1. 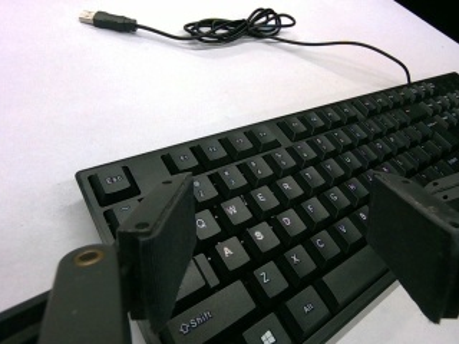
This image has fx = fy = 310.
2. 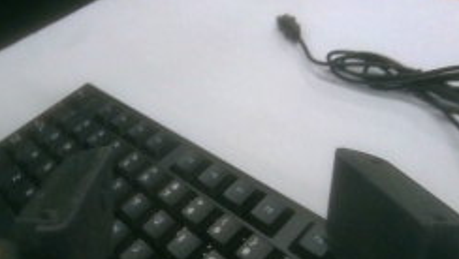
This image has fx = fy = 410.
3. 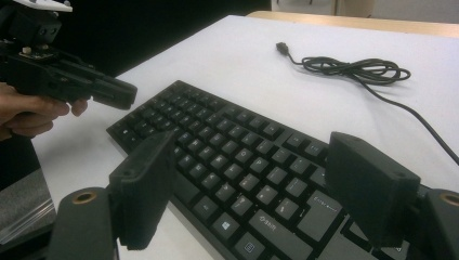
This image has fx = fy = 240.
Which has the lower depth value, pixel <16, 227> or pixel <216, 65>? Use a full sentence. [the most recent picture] Looking at pixel <16, 227> and pixel <216, 65>, the camera sits closer to pixel <216, 65>.
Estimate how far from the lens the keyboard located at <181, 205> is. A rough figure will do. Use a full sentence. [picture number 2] The distance between the lens and the keyboard located at <181, 205> is 215 millimeters.
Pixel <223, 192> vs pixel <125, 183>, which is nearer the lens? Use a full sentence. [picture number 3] Out of pixel <223, 192> and pixel <125, 183>, closest to the camera is pixel <125, 183>.
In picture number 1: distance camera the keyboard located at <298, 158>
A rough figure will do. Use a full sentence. The range from the camera to the keyboard located at <298, 158> is 197 millimeters.
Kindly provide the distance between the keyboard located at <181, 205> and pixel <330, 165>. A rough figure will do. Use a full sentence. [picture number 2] The 3D distance between the keyboard located at <181, 205> and pixel <330, 165> comes to 95 millimeters.
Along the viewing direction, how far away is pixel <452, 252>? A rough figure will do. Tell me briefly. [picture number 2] From the lens, pixel <452, 252> is about 71 millimeters away.
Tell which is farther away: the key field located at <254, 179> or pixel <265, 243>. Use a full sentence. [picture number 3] As for the key field located at <254, 179> and pixel <265, 243>, the farther away is the key field located at <254, 179>.
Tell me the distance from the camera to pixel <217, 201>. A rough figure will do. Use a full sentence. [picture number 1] The distance from the camera to pixel <217, 201> comes out to 166 millimeters.
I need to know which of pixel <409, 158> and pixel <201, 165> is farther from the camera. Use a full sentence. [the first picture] Between pixel <409, 158> and pixel <201, 165>, the more distant from the lens is pixel <409, 158>.
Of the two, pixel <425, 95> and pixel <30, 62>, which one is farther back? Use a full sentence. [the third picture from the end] Checking pixel <425, 95> against pixel <30, 62>, the farther from the camera turns out to be pixel <425, 95>.
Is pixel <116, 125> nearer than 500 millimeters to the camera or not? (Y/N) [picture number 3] Y
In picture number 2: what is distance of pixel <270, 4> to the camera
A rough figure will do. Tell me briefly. In camera coordinates, pixel <270, 4> has a depth of 423 millimeters.
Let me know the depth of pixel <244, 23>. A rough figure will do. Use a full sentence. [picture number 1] Seen from the camera, pixel <244, 23> lies at a depth of 317 millimeters.
